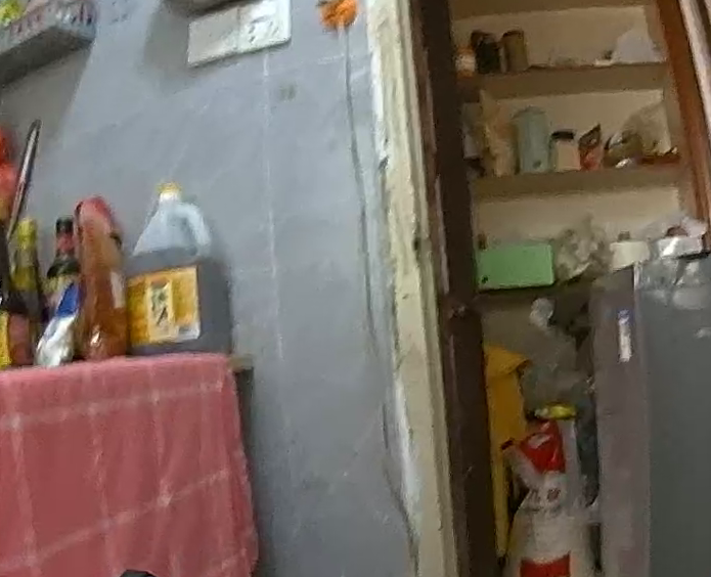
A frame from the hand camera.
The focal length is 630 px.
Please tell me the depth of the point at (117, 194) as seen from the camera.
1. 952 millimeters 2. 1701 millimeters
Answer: 1
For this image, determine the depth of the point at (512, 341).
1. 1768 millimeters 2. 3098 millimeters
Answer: 1
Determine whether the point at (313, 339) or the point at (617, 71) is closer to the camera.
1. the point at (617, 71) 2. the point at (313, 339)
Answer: 2
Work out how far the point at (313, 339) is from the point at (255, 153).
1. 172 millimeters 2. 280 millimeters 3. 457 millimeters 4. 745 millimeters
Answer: 2
